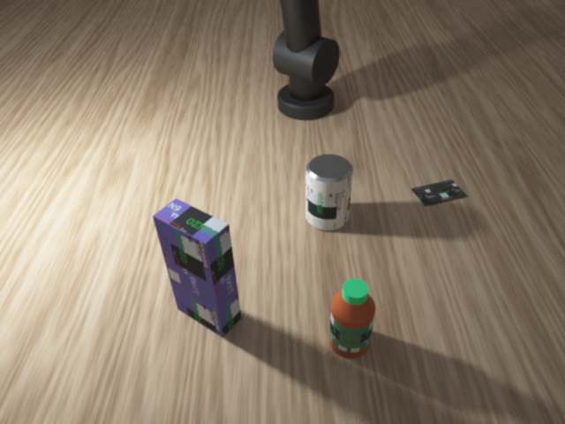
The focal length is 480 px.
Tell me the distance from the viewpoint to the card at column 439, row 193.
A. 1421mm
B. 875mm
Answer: B.
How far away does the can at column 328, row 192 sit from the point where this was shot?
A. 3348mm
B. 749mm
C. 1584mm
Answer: B.
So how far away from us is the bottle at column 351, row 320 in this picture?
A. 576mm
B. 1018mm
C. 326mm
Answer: A.
